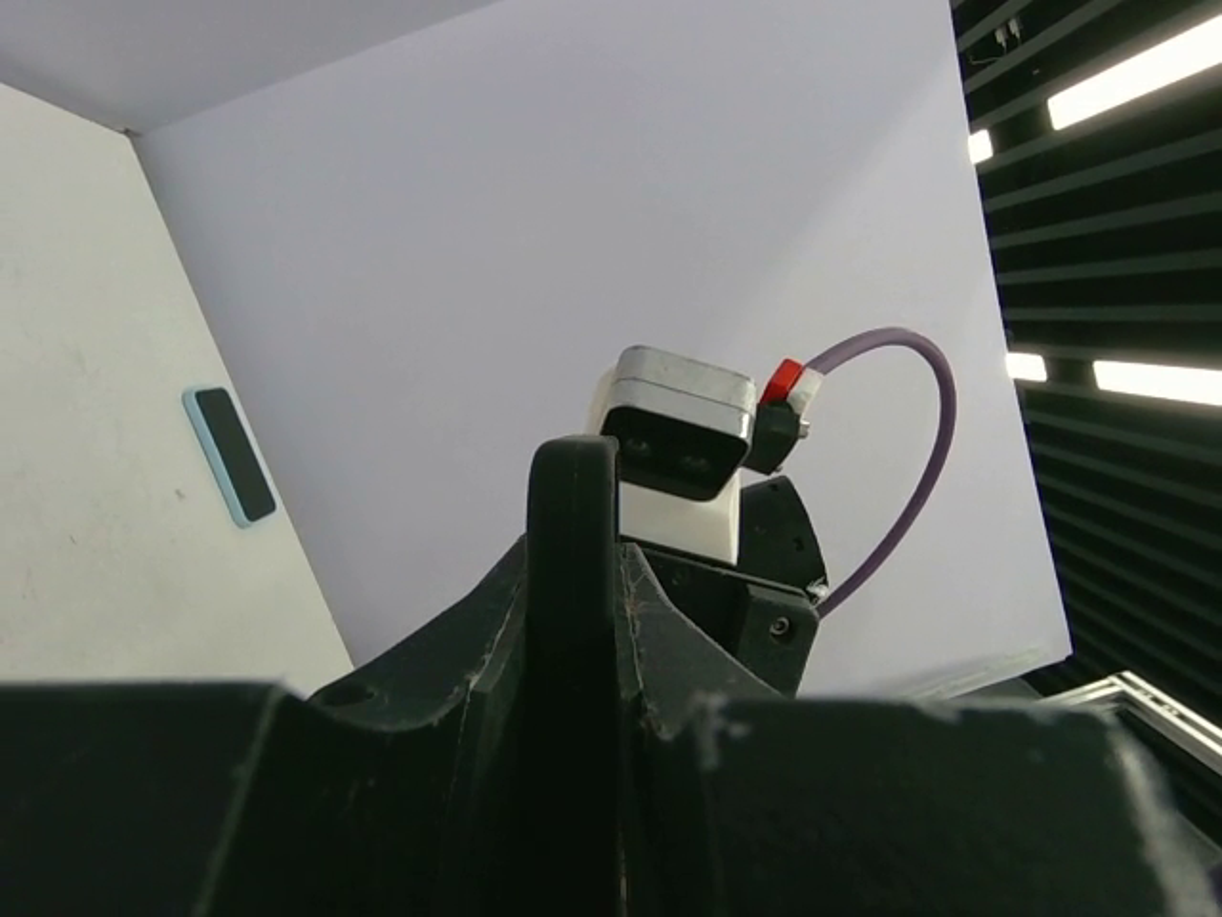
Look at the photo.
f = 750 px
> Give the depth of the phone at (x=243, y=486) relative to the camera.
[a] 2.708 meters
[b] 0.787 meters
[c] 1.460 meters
b
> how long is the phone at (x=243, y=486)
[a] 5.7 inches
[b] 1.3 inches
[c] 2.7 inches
a
